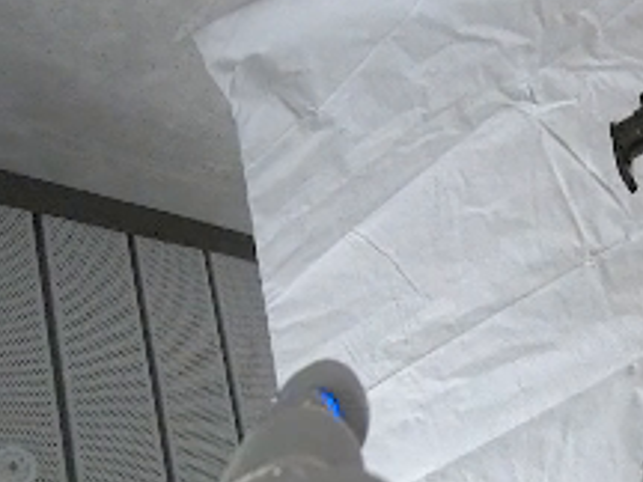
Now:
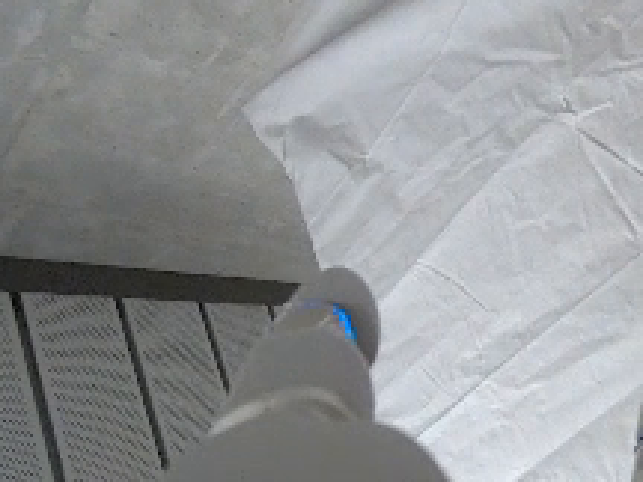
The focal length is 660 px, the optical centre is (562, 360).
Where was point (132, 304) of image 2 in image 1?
[51, 223]
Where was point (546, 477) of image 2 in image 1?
[455, 480]
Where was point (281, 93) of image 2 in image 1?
[236, 27]
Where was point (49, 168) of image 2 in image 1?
out of view
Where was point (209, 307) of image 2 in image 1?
[138, 241]
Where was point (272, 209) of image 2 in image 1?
[218, 150]
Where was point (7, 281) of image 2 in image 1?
out of view
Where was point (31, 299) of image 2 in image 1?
out of view
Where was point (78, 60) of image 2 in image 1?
out of view
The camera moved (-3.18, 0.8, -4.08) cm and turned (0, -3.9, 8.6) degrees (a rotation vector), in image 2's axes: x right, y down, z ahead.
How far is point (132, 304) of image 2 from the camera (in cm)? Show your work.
Match in image 1: (51, 223)
Lens distortion: small, but non-square pixels can throw off triangulation
Depth by eye: about 159.4 cm
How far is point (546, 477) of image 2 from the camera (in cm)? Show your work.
Match in image 1: (455, 480)
Lens distortion: small, but non-square pixels can throw off triangulation
Depth by eye: about 80.8 cm
